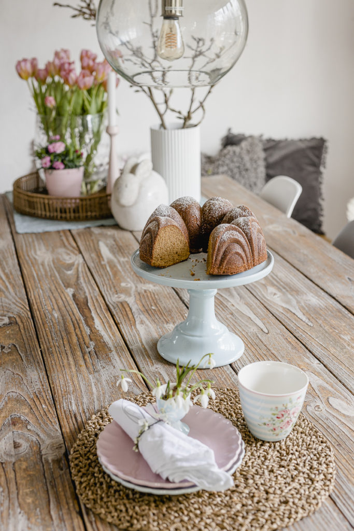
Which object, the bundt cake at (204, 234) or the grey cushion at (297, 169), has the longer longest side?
the grey cushion
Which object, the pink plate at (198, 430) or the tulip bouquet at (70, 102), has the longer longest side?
the tulip bouquet
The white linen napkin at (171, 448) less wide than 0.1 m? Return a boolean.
true
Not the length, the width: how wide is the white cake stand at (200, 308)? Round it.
0.2 m
